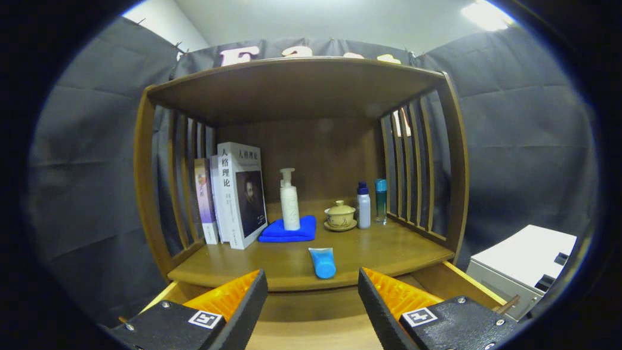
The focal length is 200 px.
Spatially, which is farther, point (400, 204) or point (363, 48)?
point (363, 48)

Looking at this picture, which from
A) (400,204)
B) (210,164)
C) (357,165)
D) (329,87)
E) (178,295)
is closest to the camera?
(178,295)

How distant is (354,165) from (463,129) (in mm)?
375

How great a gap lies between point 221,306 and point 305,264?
0.815 feet

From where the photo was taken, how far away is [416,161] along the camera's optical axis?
0.400m

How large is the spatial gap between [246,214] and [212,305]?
1.156 feet

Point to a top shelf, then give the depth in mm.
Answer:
(299,83), 326 mm

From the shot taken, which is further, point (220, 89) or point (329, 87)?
point (329, 87)

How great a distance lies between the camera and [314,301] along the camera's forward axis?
1.049 ft

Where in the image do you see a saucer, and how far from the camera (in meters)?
(340,229), 0.459 meters

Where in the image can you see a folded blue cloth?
[285, 236]

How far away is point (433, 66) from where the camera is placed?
0.912 metres

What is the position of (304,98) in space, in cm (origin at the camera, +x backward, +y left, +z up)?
(-40.6, 1.5, 19.7)

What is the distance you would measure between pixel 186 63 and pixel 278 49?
0.638 meters

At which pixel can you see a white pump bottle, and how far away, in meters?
[289, 200], 0.473 meters

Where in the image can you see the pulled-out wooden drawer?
[305, 331]

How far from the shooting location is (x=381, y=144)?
1.973ft

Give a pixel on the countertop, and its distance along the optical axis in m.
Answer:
[388, 253], 0.316 m

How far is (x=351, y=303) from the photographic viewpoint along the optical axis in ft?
0.991

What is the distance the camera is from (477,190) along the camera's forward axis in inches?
30.41

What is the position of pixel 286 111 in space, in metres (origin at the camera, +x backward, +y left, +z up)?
(-0.490, 0.064, 0.193)

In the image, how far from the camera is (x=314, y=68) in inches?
10.77

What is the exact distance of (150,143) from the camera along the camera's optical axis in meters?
0.246
